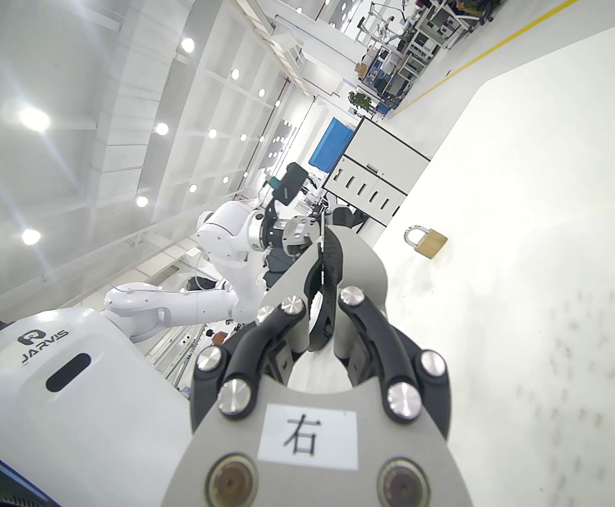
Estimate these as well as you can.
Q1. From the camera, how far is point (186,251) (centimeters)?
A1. 550.3

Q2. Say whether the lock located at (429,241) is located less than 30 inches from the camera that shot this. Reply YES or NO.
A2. YES

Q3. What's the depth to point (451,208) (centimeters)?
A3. 38.8

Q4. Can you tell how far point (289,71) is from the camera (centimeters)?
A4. 569.1

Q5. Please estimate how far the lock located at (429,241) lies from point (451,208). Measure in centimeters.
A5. 8.0

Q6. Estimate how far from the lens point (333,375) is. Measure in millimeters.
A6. 498

